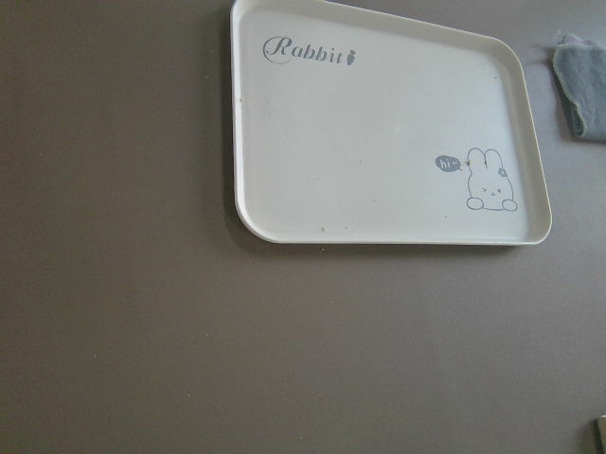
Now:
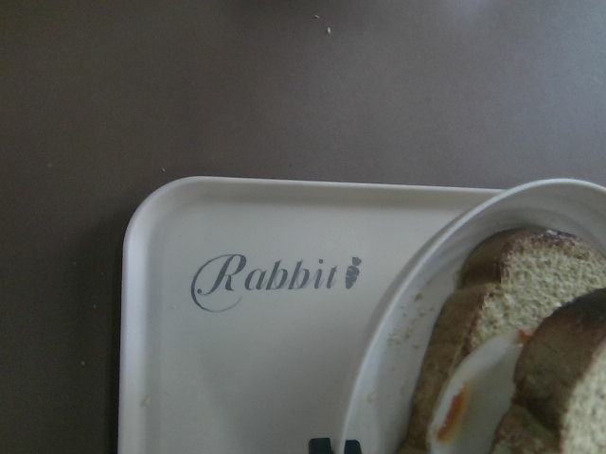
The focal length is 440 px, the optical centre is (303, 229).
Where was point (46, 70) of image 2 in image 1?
out of view
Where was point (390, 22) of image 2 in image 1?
out of view
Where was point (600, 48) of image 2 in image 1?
out of view
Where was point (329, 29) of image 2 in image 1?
out of view
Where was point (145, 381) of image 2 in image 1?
[240, 92]
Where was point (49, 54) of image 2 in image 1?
out of view
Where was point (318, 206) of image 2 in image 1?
[330, 19]
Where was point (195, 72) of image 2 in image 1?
out of view
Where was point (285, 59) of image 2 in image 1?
out of view
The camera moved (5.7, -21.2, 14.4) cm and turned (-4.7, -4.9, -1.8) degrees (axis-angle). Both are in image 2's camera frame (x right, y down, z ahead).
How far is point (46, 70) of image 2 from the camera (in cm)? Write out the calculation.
In image 1: out of view, so can't triangulate
Depth ≈ 21.2 cm
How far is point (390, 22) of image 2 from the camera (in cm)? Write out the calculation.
In image 1: out of view, so can't triangulate
Depth ≈ 27.3 cm
